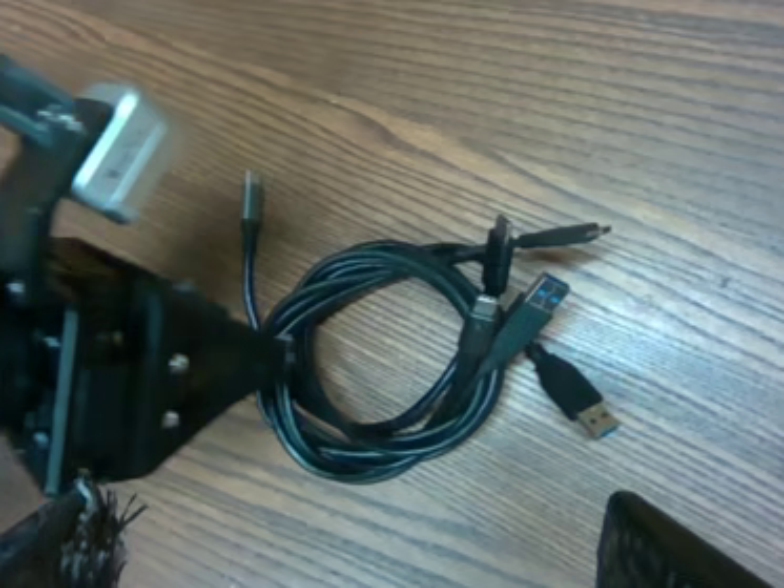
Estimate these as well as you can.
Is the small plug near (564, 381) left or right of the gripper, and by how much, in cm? Looks like 8.4 cm to the right.
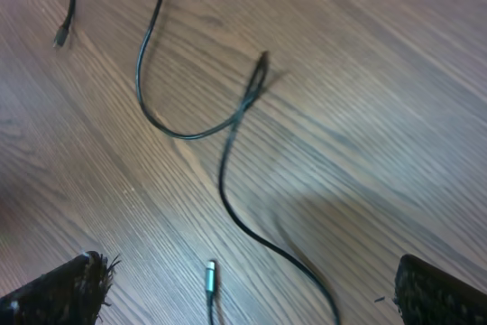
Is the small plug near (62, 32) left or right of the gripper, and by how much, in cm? Looks like 24.0 cm to the left.
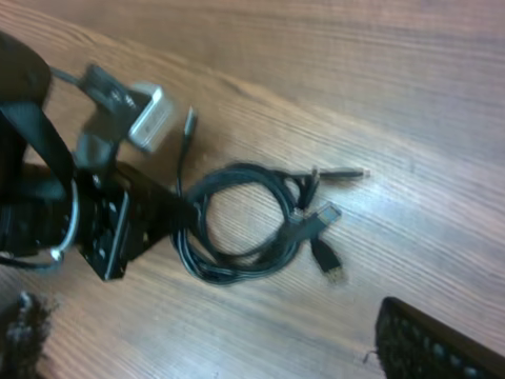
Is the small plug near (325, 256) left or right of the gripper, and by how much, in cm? Looks like 9.2 cm to the right.
